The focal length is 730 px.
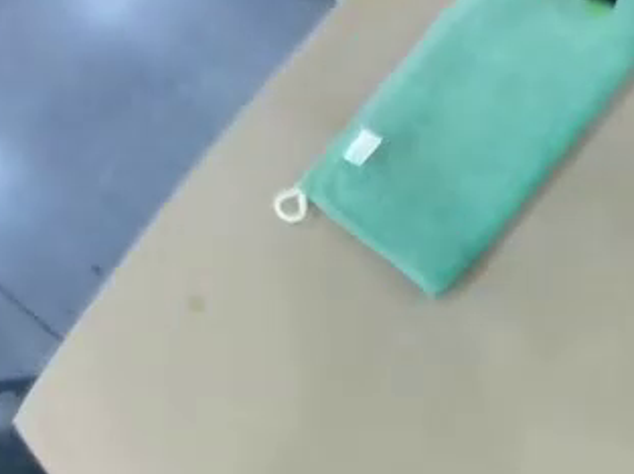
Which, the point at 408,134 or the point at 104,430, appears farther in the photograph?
the point at 104,430

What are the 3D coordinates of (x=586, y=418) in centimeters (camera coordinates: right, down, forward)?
(21.7, 14.6, 55.6)

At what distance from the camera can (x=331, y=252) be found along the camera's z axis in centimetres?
67.2

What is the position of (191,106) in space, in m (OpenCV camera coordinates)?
(-0.330, -0.341, 1.885)

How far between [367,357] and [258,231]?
16.4 cm

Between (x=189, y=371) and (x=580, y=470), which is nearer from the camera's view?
(x=580, y=470)

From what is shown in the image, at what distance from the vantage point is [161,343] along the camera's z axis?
2.362ft

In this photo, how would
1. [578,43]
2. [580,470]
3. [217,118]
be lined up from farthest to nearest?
[217,118]
[578,43]
[580,470]

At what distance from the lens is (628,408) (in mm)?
545

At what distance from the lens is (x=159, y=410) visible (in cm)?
70.4

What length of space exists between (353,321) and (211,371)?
0.491ft

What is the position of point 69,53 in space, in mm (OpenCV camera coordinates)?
(-757, -561, 2115)

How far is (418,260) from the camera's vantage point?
639 millimetres

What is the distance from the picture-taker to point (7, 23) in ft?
7.491

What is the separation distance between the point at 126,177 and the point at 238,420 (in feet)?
4.457

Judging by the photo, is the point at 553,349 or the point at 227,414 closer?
the point at 553,349

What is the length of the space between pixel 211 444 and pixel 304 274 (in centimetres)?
18.4

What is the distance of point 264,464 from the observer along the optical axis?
25.63 inches

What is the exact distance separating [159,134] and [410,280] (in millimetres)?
1398

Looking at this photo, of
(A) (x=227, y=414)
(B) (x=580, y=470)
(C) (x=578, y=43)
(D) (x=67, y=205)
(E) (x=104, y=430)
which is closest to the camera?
(B) (x=580, y=470)

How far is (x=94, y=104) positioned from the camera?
2.024 meters

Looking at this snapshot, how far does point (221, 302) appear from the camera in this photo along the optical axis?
2.309 feet

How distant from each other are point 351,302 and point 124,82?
1.542 metres
